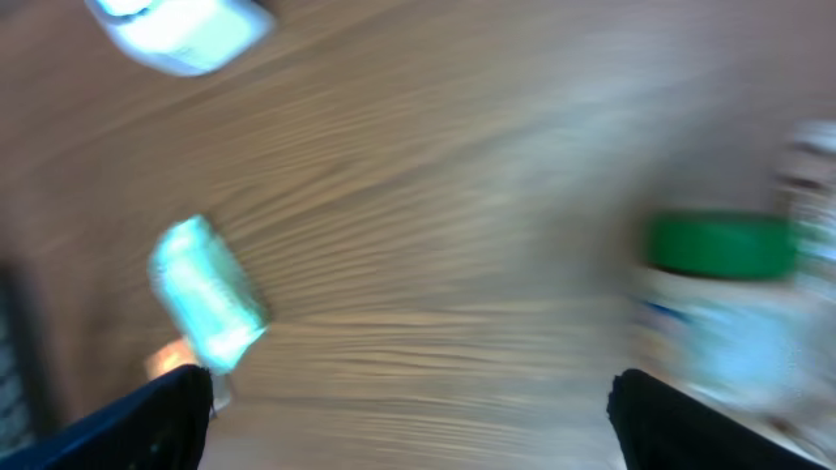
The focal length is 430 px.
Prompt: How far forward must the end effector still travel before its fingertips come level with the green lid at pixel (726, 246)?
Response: 9.8 cm

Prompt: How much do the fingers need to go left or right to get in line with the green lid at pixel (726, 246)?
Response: right: 13.9 cm

